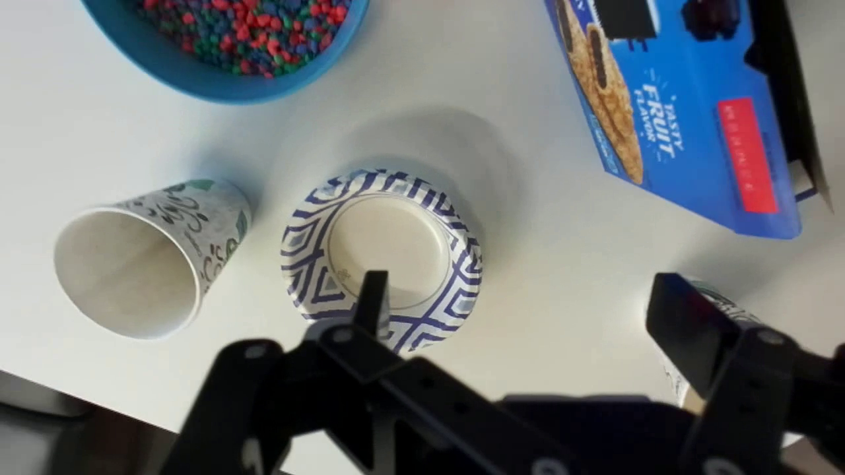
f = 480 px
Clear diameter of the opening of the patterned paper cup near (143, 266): 8.0 cm
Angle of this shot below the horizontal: 67 degrees
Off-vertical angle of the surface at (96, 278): 9 degrees
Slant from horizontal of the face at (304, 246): 59 degrees
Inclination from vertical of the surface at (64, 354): 90 degrees
